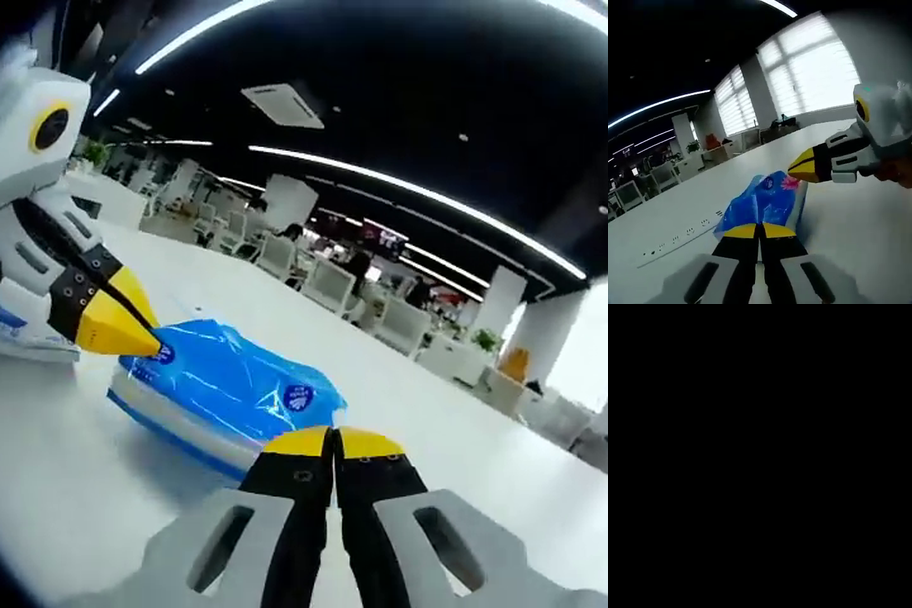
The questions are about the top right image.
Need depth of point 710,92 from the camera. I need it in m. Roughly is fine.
4.2

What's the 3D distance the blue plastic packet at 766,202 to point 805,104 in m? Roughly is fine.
2.3

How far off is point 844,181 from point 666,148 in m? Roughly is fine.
5.6

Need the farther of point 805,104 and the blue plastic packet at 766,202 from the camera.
point 805,104

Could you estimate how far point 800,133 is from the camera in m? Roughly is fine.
1.2

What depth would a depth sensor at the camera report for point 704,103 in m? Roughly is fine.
4.8

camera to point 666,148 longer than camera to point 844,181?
yes

